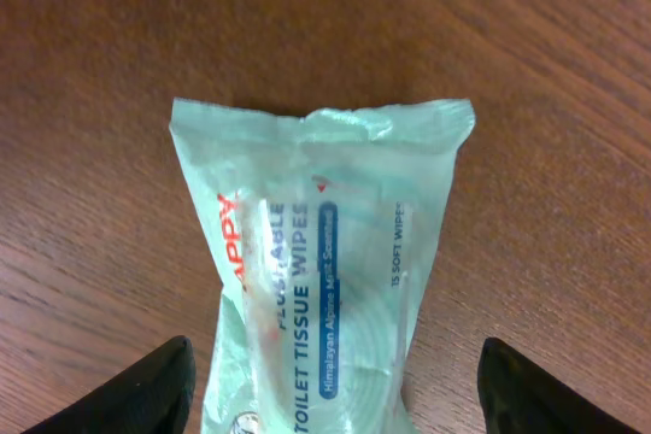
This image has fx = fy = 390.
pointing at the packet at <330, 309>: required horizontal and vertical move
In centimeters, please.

right 0.0 / up 1.6

